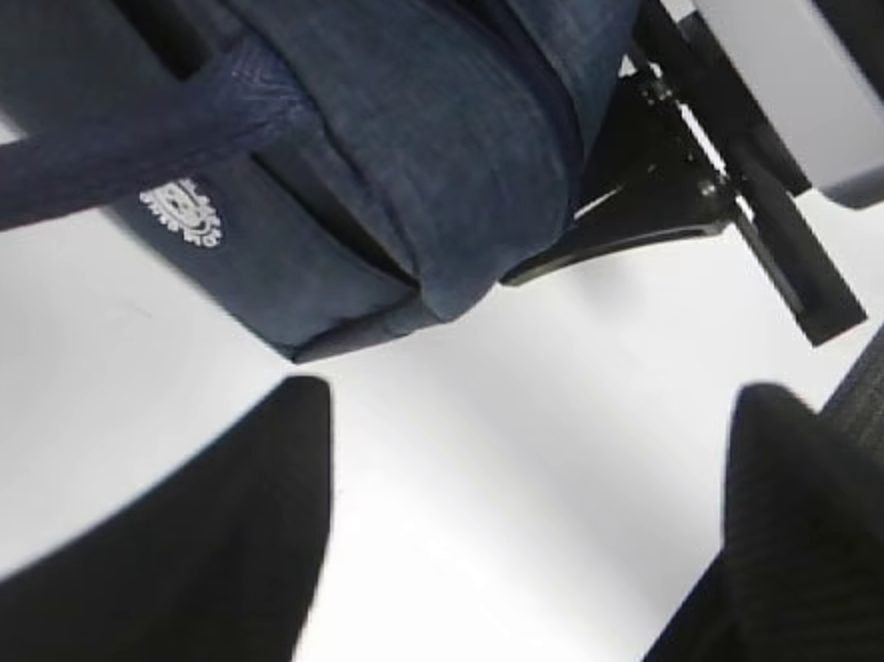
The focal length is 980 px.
How much lateral travel brings the tool tip in line with the bag near (381, 5) in metres?
=> Left 0.029 m.
What's the approach-axis offset to the bag near (381, 5) from the fingertips in metres?
=> 0.084 m.
